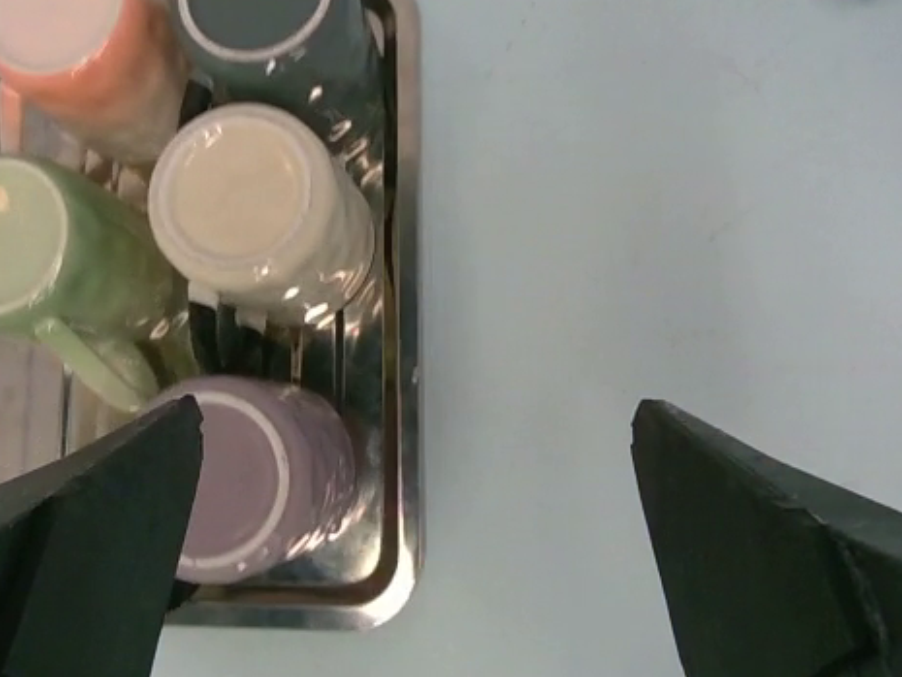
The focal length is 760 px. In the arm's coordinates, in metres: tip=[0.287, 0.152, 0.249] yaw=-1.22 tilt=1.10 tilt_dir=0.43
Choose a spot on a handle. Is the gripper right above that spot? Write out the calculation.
Handle: pixel (109, 365)
Going straight down, the gripper lands at: (501, 461)
Gap right in the image ≈ -0.176 m
Gap up in the image ≈ 0.043 m
Image right, in the arm's axes = (cos(yaw), sin(yaw)) = (cos(-1.22), sin(-1.22)) = (0.344, -0.939)
Image up, in the arm's axes = (-sin(yaw), cos(yaw)) = (0.939, 0.344)
Move = gap right × image right + gap up × image up = -0.176 × (0.344, -0.939) + 0.043 × (0.939, 0.344) = (-0.020, 0.180) m
New position = tip + move = (0.287, 0.152) + (-0.020, 0.180) = (0.267, 0.332) m
Length of the move = √((-0.020)² + 0.180²) = 0.181 m
Lined up (within 0.02 m)? 0.181 ≥ 0.02, so no
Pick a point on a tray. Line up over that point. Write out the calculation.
Tray: pixel (14, 414)
Going straight down, the gripper lands at: (501, 461)
Gap right in the image ≈ -0.259 m
Gap up in the image ≈ 0.026 m
Image right, in the arm's axes = (cos(yaw), sin(yaw)) = (cos(-1.22), sin(-1.22)) = (0.344, -0.939)
Image up, in the arm's axes = (-sin(yaw), cos(yaw)) = (0.939, 0.344)
Move = gap right × image right + gap up × image up = -0.259 × (0.344, -0.939) + 0.026 × (0.939, 0.344) = (-0.065, 0.252) m
New position = tip + move = (0.287, 0.152) + (-0.065, 0.252) = (0.222, 0.404) m
Length of the move = √((-0.065)² + 0.252²) = 0.260 m
Lined up before moving (within 0.02 m)? 0.260 ≥ 0.02, so no
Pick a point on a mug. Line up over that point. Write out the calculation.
Mug: pixel (32, 251)
Going straight down, the gripper lands at: (501, 461)
Gap right in the image ≈ -0.189 m
Gap up in the image ≈ 0.086 m
Image right, in the arm's axes = (cos(yaw), sin(yaw)) = (cos(-1.22), sin(-1.22)) = (0.344, -0.939)
Image up, in the arm's axes = (-sin(yaw), cos(yaw)) = (0.939, 0.344)
Move = gap right × image right + gap up × image up = -0.189 × (0.344, -0.939) + 0.086 × (0.939, 0.344) = (0.016, 0.207) m
New position = tip + move = (0.287, 0.152) + (0.016, 0.207) = (0.303, 0.359) m
Length of the move = √(0.016² + 0.207²) = 0.208 m
Lined up before moving (within 0.02 m)? 0.208 ≥ 0.02, so no
